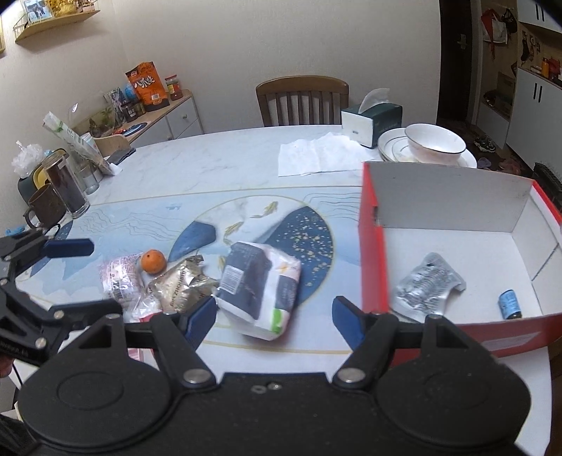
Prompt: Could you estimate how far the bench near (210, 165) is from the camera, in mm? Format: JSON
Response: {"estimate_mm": 582}

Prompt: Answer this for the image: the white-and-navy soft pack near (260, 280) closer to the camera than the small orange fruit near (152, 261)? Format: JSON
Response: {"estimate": true}

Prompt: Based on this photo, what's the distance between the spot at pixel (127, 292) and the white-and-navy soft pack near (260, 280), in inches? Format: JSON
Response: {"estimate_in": 7.4}

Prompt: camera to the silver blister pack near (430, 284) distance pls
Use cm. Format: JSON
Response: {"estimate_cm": 26.3}

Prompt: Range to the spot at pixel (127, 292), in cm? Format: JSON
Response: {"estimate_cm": 31.2}

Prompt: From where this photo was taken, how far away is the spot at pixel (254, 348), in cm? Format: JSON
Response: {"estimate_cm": 26.8}

